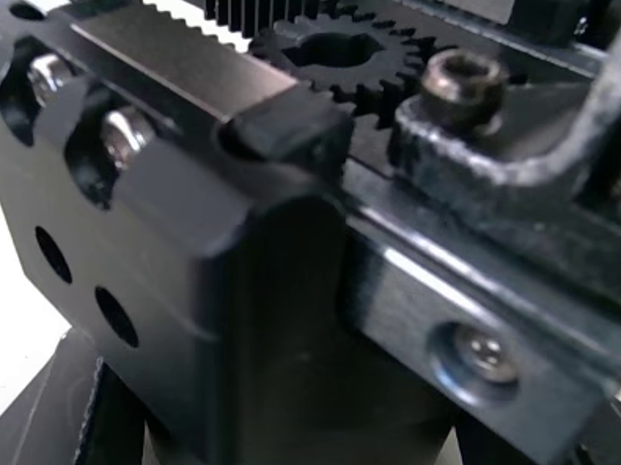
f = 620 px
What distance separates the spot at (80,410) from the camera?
0.062 metres

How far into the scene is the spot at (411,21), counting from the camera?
0.068 metres

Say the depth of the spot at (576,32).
0.067 metres

